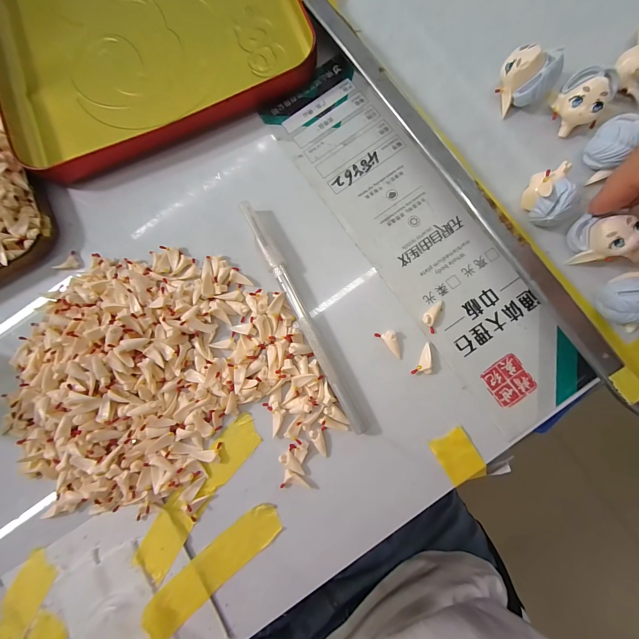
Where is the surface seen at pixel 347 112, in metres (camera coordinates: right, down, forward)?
(0.018, -0.134, 0.179)

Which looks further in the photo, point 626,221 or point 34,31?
point 34,31

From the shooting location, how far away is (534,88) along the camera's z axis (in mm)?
148

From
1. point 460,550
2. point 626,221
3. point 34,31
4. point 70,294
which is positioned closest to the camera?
point 626,221

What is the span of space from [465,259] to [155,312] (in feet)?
0.601

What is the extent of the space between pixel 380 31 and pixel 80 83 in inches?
8.16

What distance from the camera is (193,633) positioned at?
14.3 centimetres

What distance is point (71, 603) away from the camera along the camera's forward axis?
0.478ft

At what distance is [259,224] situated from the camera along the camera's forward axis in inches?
6.46

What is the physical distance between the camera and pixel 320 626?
9.77 inches

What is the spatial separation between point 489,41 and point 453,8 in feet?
0.105

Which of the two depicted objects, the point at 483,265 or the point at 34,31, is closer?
the point at 483,265

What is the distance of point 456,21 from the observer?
17.4cm

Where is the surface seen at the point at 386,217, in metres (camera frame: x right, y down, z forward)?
(0.041, -0.062, 0.168)

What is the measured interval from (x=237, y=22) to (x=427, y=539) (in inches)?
18.81

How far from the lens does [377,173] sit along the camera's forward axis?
0.172m

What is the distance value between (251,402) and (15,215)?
18.5cm

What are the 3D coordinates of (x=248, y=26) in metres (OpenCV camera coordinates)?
(-0.049, -0.201, 0.190)

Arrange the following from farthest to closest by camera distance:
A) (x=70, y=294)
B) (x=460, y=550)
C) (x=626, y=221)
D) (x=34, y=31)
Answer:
(x=460, y=550) → (x=34, y=31) → (x=70, y=294) → (x=626, y=221)

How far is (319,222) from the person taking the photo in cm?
17.1

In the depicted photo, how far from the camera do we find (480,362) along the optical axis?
0.154 metres

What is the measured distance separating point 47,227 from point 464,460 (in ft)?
0.920

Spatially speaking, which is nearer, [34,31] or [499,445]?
[499,445]
